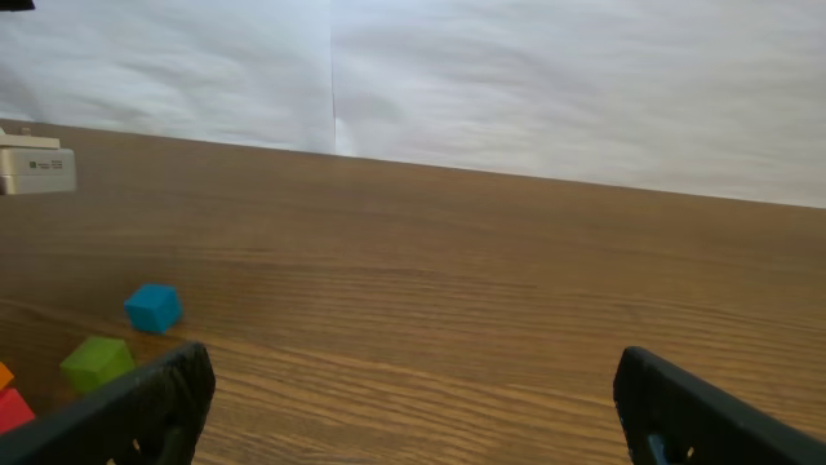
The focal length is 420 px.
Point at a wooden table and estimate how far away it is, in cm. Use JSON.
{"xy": [518, 284], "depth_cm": 40.8}
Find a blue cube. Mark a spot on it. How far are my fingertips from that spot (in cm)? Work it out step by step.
Where the fingertips would meet: at (412, 366), depth ≈ 9.9 cm
Blue cube: at (152, 308), depth ≈ 32.0 cm
Forward = object depth - fingertip depth = 32.0 - 9.9 = 22.1 cm
Right of the fingertips ≈ -19.7 cm
Down from the fingertips ≈ 2.4 cm
Straight-line distance = √(forward² + right² + down²) = √(22.1² + (-19.7)² + 2.4²) = 29.7 cm
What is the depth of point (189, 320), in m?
0.347
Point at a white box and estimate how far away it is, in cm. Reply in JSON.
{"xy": [36, 168], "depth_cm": 21.8}
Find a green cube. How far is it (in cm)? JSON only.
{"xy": [96, 362], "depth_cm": 27.1}
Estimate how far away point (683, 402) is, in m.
0.075
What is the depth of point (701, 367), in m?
0.329
